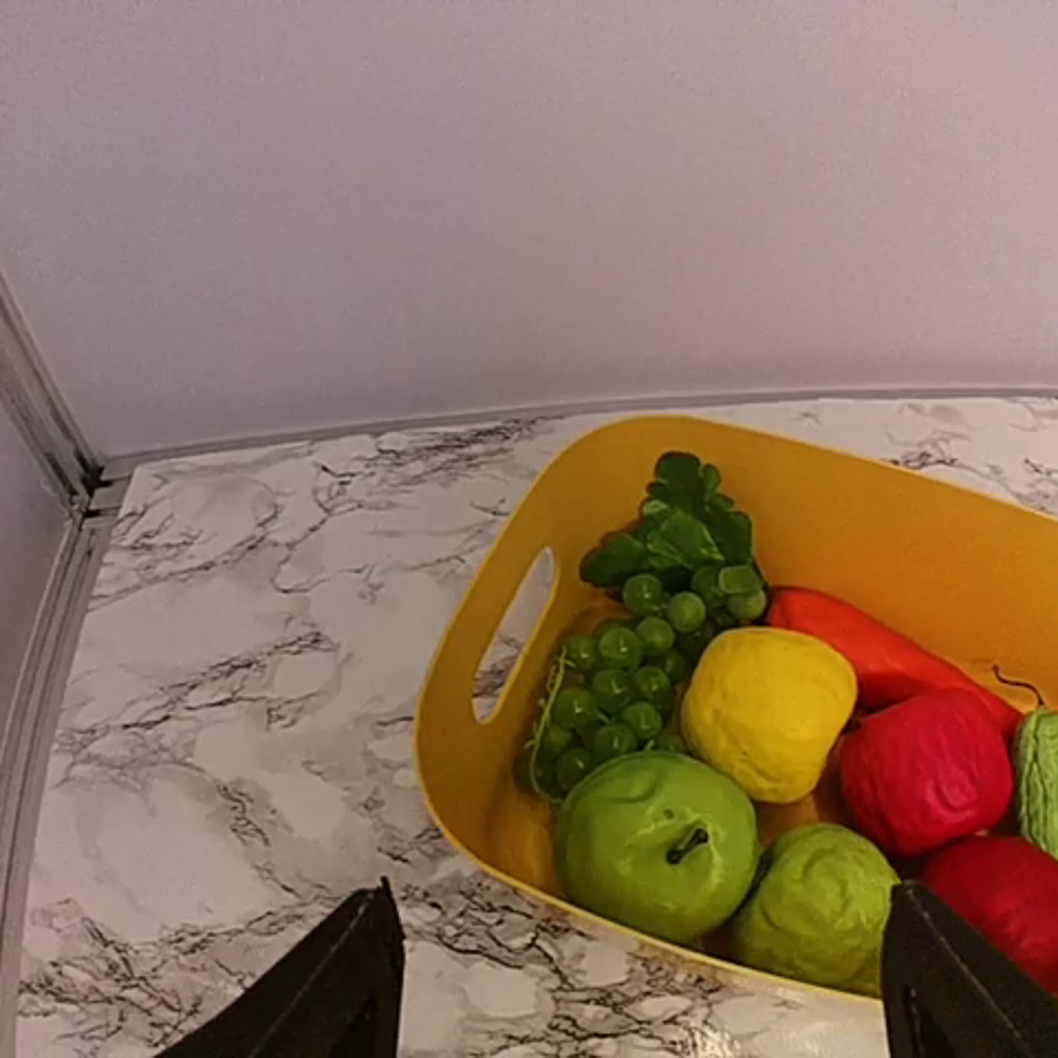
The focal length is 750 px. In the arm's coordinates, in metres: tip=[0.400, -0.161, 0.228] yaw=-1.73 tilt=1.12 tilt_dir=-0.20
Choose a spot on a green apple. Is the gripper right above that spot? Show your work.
Green apple: at (655, 843)
Where the gripper would land: (608, 1017)
Error right in the image ≈ 0.014 m
Error up in the image ≈ 0.057 m
Image right, in the arm's axes = (cos(yaw), sin(yaw)) = (cos(-1.73), sin(-1.73)) = (-0.159, -0.987)
Image up, in the arm's axes = (-sin(yaw), cos(yaw)) = (0.987, -0.159)
Move = error right * image right + error up * image up = 0.014 * (-0.159, -0.987) + 0.057 * (0.987, -0.159) = (0.054, -0.023) m
Goal = tip + move = (0.400, -0.161) + (0.054, -0.023) = (0.454, -0.184) m
Length of the move = sqrt(0.054^2 + (-0.023)^2) = 0.059 m
Lined up (within 0.02 m)? 0.059 >= 0.02, so no
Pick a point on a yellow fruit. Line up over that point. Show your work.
Yellow fruit: at (765, 708)
Where the gripper would land: (608, 1017)
Error right in the image ≈ 0.059 m
Error up in the image ≈ 0.112 m
Image right, in the arm's axes = (cos(yaw), sin(yaw)) = (cos(-1.73), sin(-1.73)) = (-0.159, -0.987)
Image up, in the arm's axes = (-sin(yaw), cos(yaw)) = (0.987, -0.159)
Move = error right * image right + error up * image up = 0.059 * (-0.159, -0.987) + 0.112 * (0.987, -0.159) = (0.101, -0.076) m
Goal = tip + move = (0.400, -0.161) + (0.101, -0.076) = (0.501, -0.237) m
Length of the move = sqrt(0.101^2 + (-0.076)^2) = 0.126 m
Lined up already (within 0.02 m)? 0.126 >= 0.02, so no
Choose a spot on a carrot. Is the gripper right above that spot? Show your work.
Carrot: at (873, 642)
Where the gripper would land: (608, 1017)
Error right in the image ≈ 0.123 m
Error up in the image ≈ 0.160 m
Image right, in the arm's axes = (cos(yaw), sin(yaw)) = (cos(-1.73), sin(-1.73)) = (-0.159, -0.987)
Image up, in the arm's axes = (-sin(yaw), cos(yaw)) = (0.987, -0.159)
Move = error right * image right + error up * image up = 0.123 * (-0.159, -0.987) + 0.160 * (0.987, -0.159) = (0.138, -0.147) m
Goal = tip + move = (0.400, -0.161) + (0.138, -0.147) = (0.538, -0.308) m
Length of the move = sqrt(0.138^2 + (-0.147)^2) = 0.202 m
Lined up (within 0.02 m)? 0.202 >= 0.02, so no
